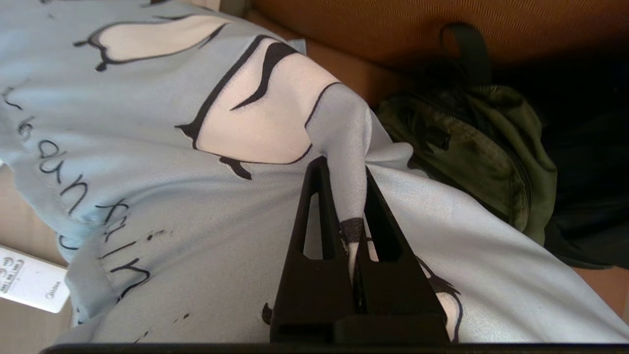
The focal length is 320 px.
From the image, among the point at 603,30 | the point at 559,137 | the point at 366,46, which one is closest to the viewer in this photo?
the point at 603,30

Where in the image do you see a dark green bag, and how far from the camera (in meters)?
(481,147), 0.355 meters

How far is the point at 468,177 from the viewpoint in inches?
16.02

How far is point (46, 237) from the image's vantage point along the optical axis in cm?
37.2

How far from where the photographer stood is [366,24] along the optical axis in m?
0.388

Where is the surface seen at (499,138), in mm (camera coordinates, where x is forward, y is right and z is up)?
(349, 205, 42)

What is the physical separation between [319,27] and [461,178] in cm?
28.1

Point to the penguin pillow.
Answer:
(147, 196)

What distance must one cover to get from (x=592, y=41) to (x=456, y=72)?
0.123m

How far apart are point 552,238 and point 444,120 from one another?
0.226 metres

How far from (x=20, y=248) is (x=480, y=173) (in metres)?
0.547

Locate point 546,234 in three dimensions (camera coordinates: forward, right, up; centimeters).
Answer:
(41.8, 31.1, -7.8)

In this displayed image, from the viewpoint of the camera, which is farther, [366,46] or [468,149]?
[366,46]

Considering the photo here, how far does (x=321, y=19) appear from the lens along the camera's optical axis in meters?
0.414

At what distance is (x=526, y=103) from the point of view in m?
0.329

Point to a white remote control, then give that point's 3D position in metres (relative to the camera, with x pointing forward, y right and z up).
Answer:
[29, 285], at (0.357, -0.323, -0.124)

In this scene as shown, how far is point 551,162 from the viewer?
33.2cm

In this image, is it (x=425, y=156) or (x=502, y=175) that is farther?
(x=425, y=156)

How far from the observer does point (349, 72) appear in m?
0.502

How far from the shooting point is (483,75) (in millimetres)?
350
